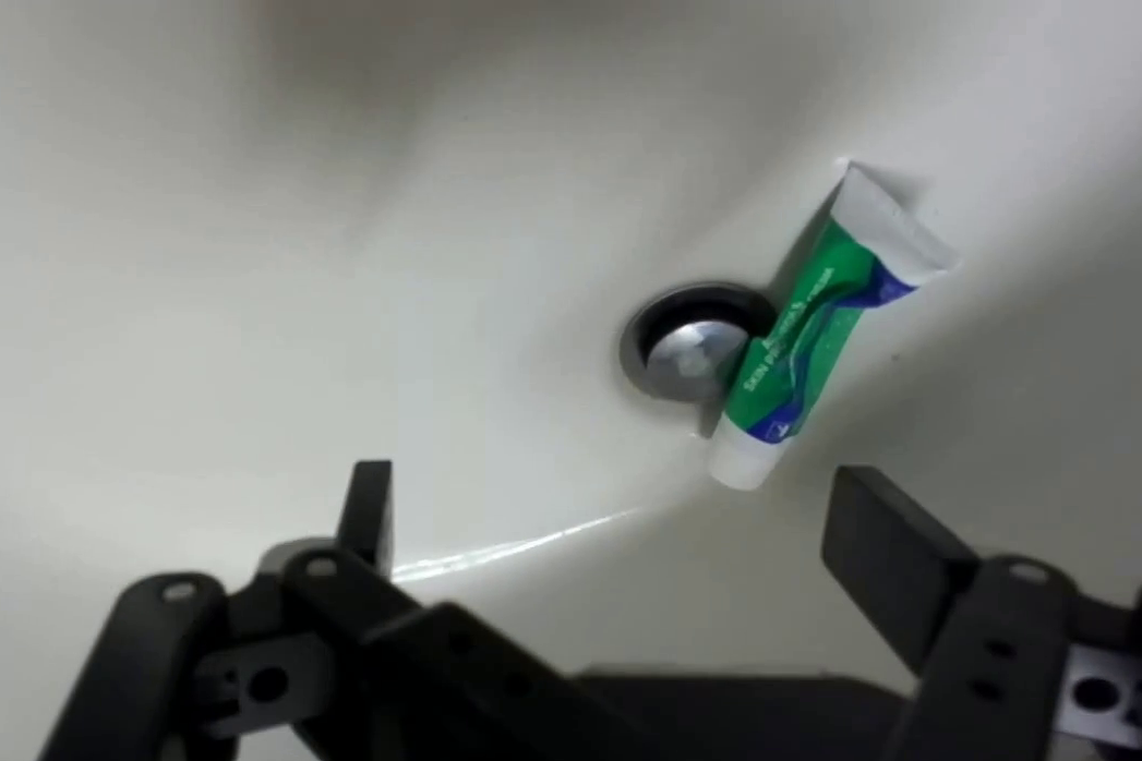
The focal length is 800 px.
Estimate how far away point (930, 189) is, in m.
0.218
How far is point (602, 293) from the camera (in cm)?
24.7
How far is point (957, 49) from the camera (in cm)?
19.3
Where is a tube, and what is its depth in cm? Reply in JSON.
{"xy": [877, 257], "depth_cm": 22.1}
